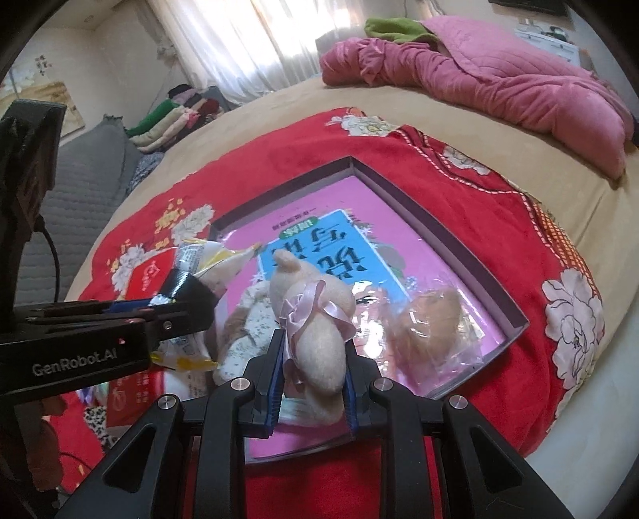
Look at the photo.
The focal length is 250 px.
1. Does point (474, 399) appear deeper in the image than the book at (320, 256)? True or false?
false
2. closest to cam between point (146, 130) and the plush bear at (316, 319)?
the plush bear at (316, 319)
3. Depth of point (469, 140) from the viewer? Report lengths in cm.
31.6 cm
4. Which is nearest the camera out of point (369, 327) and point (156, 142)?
point (369, 327)
